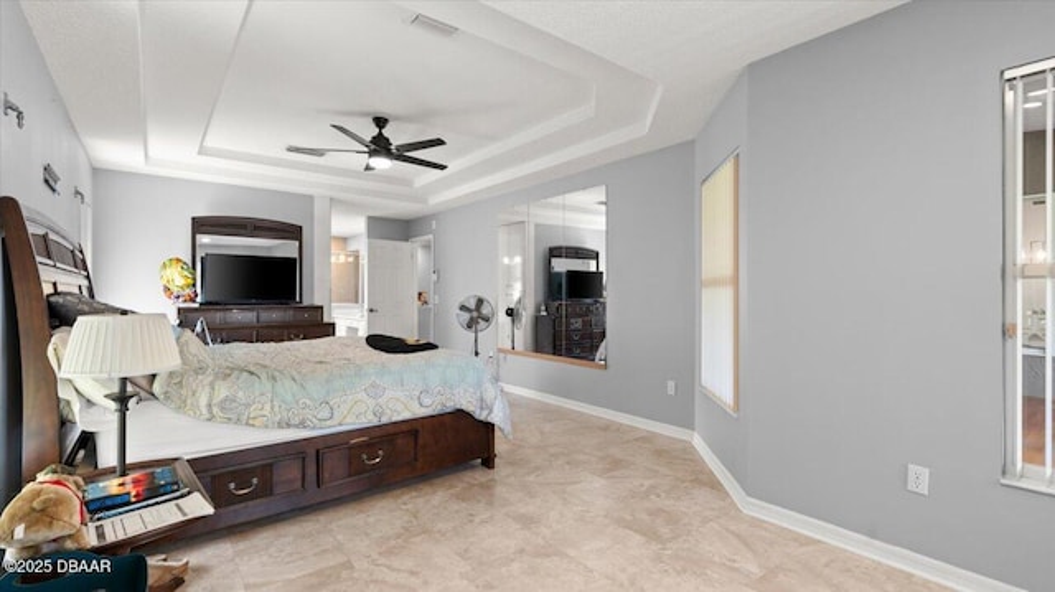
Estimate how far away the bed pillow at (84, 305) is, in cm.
203.3
